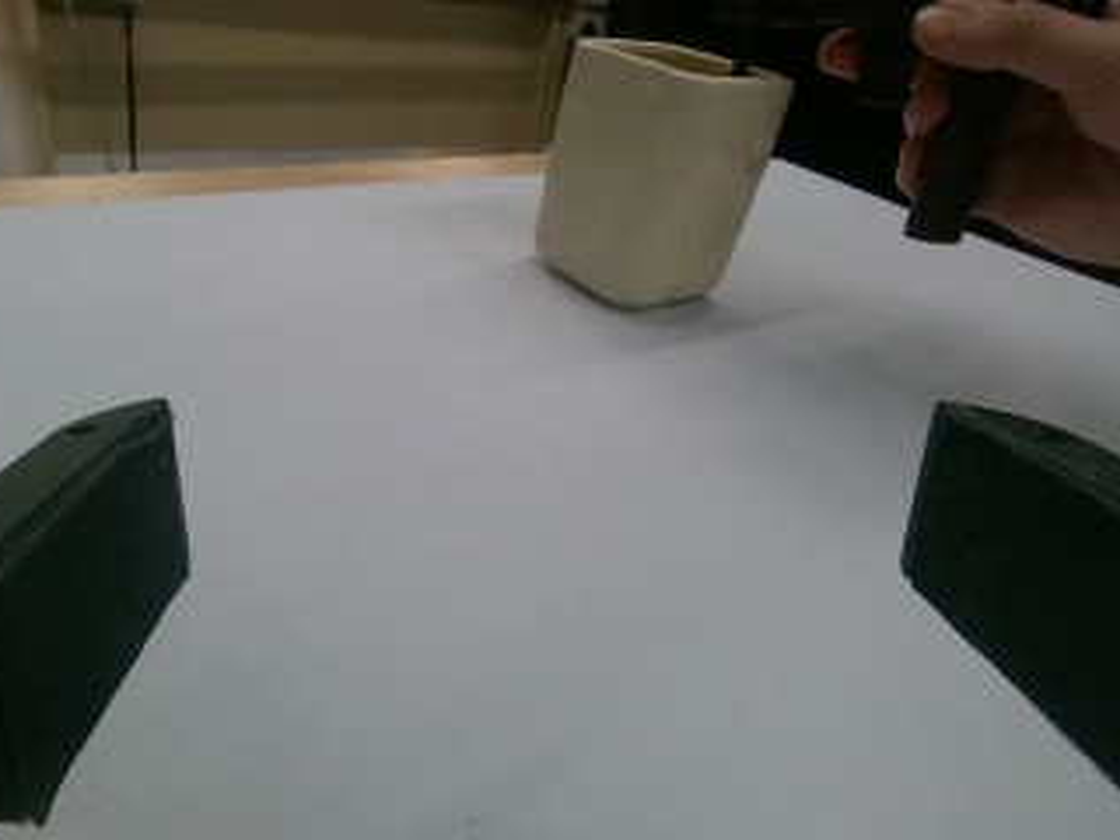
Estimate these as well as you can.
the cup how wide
That'd be about 9.7 centimetres.

